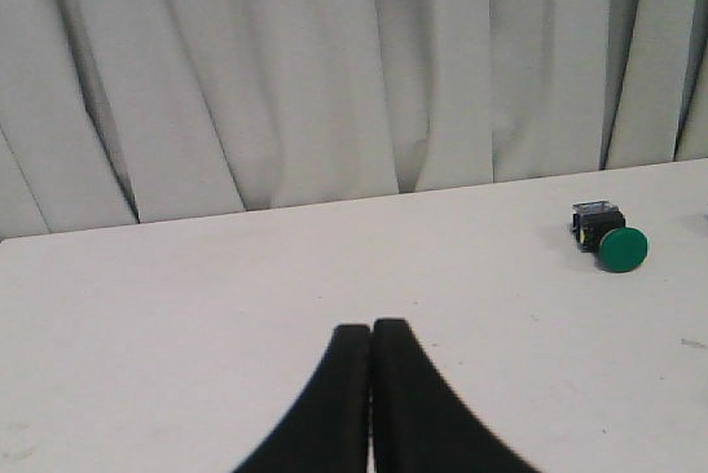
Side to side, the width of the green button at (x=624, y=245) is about 3.6 cm.
